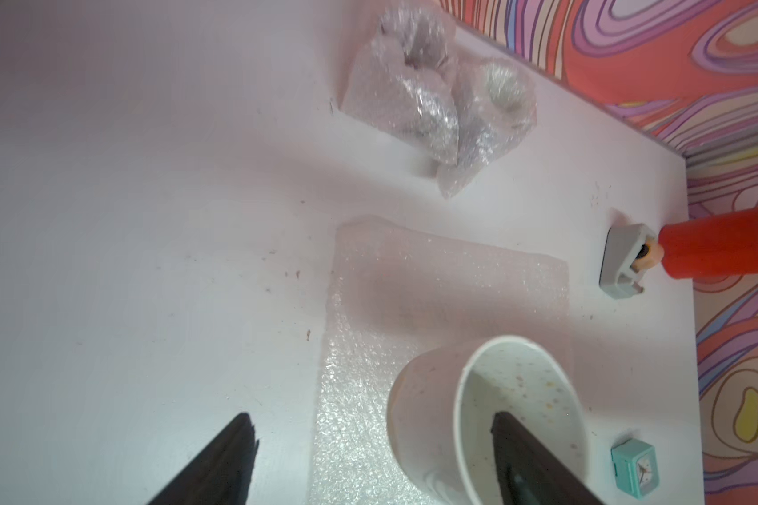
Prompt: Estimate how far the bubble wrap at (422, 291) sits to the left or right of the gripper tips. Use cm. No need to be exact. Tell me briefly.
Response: Something like 7 cm right.

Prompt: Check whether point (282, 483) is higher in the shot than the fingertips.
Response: No.

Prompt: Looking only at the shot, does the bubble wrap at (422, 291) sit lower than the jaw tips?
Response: No.

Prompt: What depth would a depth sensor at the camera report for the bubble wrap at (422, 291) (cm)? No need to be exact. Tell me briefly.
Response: Approximately 38 cm.

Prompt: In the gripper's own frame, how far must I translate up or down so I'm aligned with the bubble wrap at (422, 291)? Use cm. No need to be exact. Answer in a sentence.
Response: It's 11 cm down in the gripper's frame.

